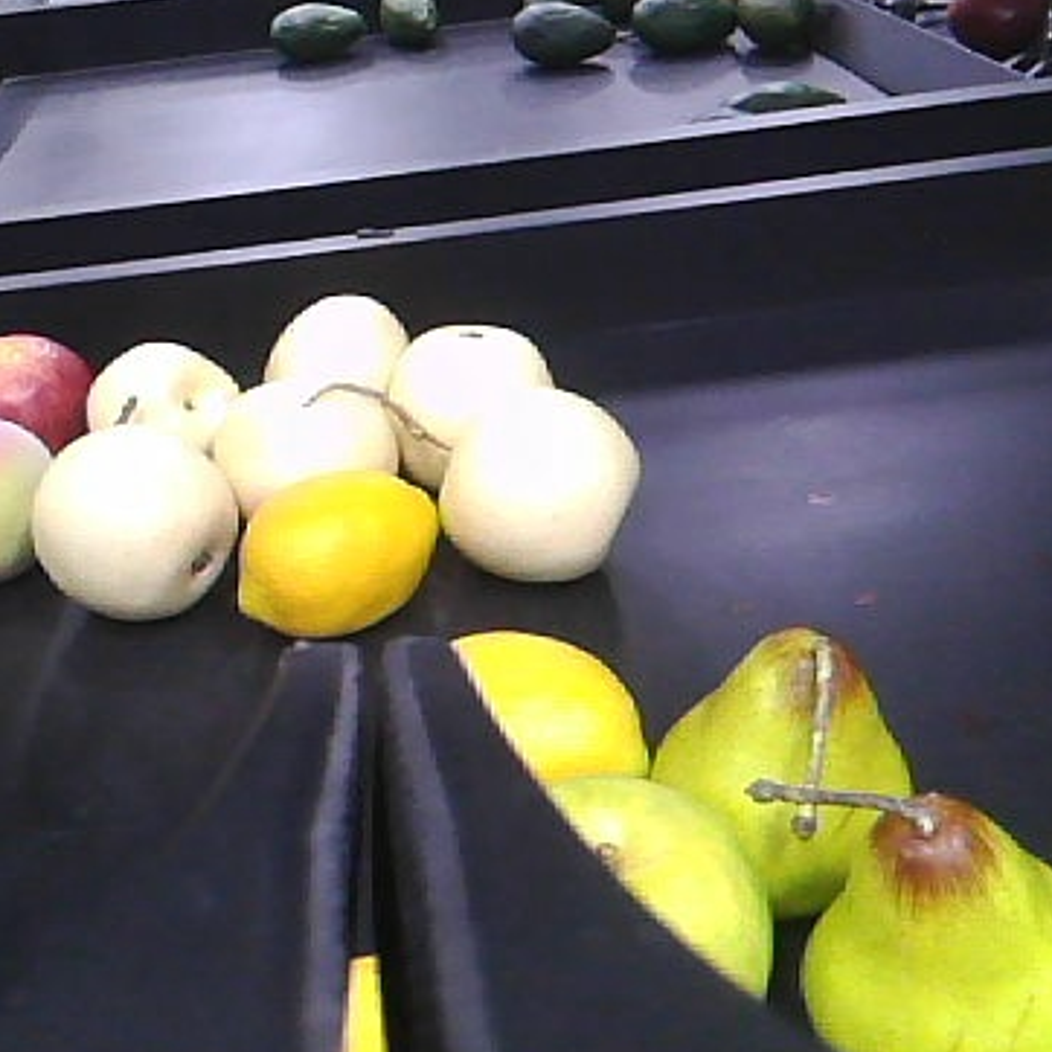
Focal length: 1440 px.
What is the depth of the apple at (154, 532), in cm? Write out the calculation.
Real size ≈ 8.5 cm
Edge pixels: (43, 477), (223, 567)
Apparent size = sqrt((223 - 43)^2 + (567 - 477)^2) = 201 px
Distance from the camera = focal length * real size / apparent size = 1440 * 8.5 / 201 = 60.9 cm
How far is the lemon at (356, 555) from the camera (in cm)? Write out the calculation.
Real size ≈ 7.9 cm
Edge pixels: (239, 555), (431, 555)
Apparent size = 431 - 239 = 192 px
Distance from the camera = focal length * real size / apparent size = 1440 * 7.9 / 192 = 59.2 cm
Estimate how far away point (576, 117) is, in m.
1.23
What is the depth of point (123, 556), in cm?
59.2
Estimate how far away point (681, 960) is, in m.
0.07
